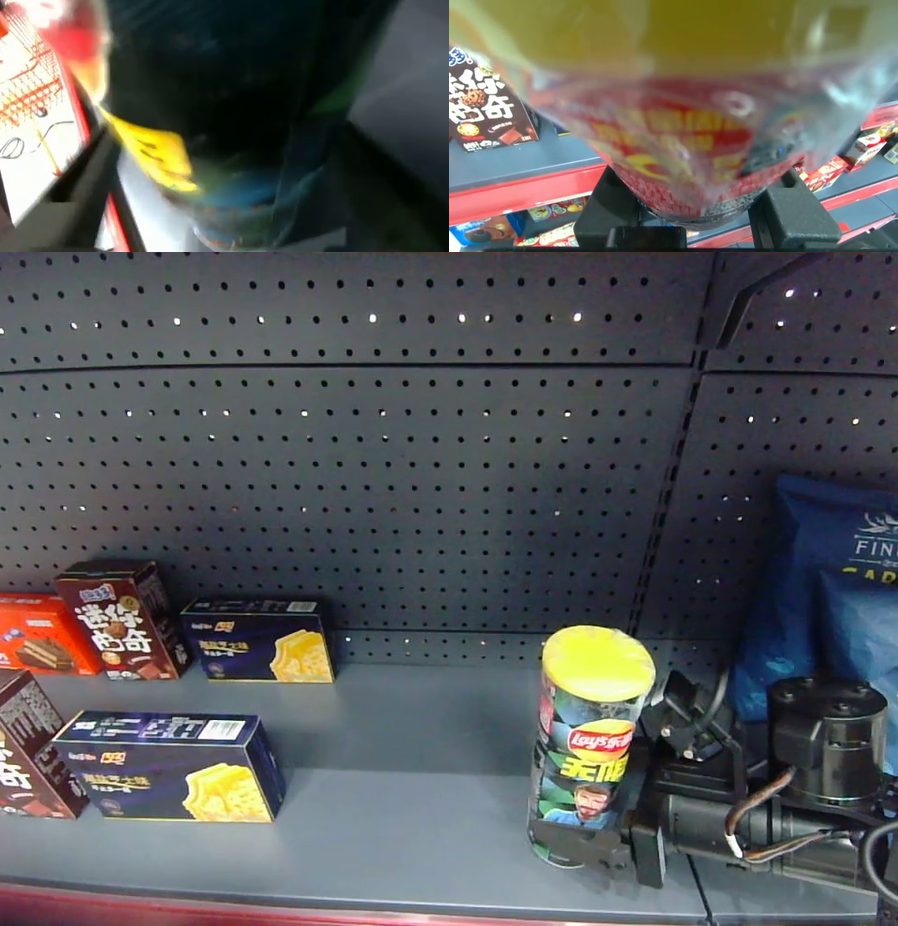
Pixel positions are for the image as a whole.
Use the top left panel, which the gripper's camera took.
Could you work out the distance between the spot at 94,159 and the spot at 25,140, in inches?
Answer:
59.7 inches
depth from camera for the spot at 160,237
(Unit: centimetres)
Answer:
17.6 centimetres
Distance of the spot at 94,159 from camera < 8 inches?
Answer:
yes
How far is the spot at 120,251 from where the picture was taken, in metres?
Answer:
0.173 metres
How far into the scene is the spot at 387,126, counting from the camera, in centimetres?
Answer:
21.2 centimetres
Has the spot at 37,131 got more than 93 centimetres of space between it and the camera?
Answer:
yes
